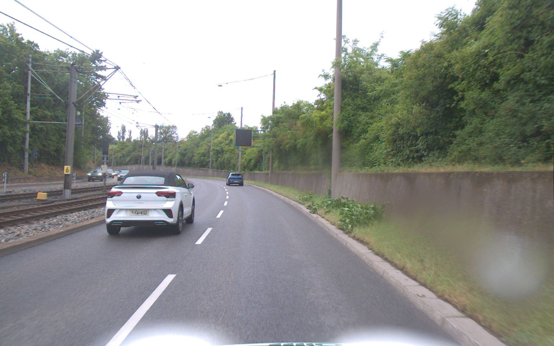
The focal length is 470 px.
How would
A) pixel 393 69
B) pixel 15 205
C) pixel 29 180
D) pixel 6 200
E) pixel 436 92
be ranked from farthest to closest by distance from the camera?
pixel 29 180
pixel 6 200
pixel 15 205
pixel 393 69
pixel 436 92

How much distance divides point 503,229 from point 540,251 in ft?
3.03

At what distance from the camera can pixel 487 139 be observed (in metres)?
8.72

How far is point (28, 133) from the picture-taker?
44587 mm

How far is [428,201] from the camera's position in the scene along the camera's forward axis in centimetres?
965

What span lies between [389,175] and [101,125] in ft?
248

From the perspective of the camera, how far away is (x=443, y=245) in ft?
27.2

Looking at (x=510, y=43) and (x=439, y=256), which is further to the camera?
(x=510, y=43)

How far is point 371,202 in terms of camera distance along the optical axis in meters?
12.2

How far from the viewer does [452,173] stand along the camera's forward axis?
8.69 m

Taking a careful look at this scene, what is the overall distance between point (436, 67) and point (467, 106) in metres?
1.29

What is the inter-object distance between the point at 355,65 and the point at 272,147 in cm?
2946

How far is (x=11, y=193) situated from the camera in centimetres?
2471

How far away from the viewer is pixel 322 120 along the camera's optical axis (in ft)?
77.2

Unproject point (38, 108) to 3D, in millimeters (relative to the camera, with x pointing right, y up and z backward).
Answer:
(-26331, 6407, -50485)

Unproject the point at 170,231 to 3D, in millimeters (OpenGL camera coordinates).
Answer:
(-2519, -1328, -10564)

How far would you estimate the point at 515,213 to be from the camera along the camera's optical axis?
6560mm

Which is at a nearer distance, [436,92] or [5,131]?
[436,92]

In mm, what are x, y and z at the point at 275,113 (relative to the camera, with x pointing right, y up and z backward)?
(-614, 5626, -48694)

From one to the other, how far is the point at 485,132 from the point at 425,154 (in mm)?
4863

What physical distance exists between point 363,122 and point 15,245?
14.4 m

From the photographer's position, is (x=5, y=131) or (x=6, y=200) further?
(x=5, y=131)

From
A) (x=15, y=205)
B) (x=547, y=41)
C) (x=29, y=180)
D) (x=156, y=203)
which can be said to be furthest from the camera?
(x=29, y=180)
